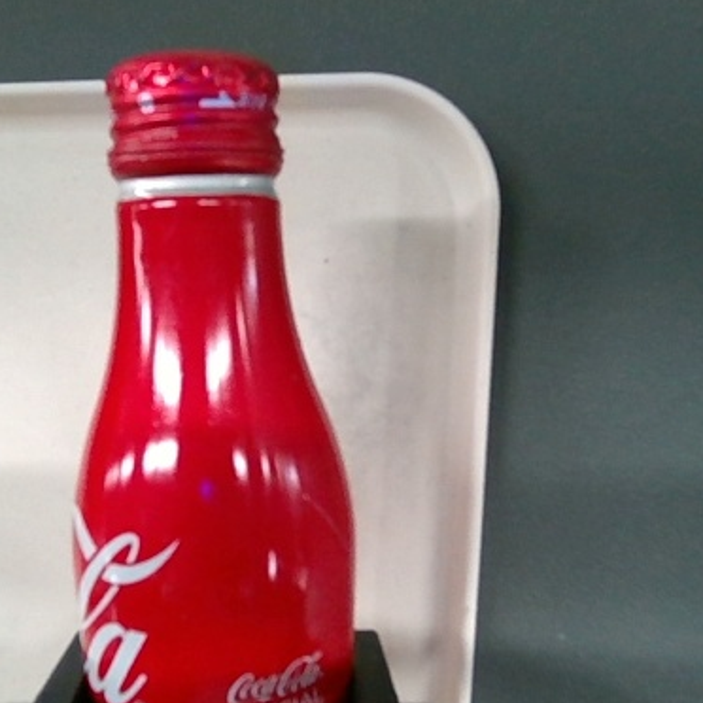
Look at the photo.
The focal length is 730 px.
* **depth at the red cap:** 3.8 inches.
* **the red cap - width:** 0.9 inches.
